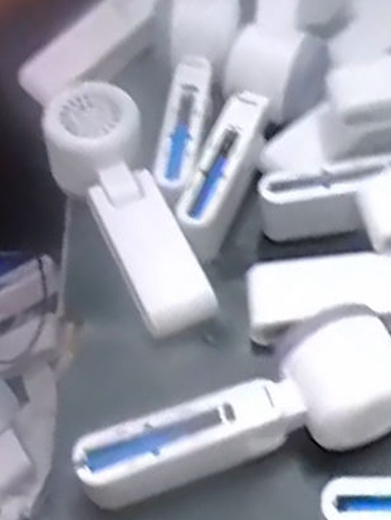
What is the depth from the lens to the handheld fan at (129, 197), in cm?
50.0
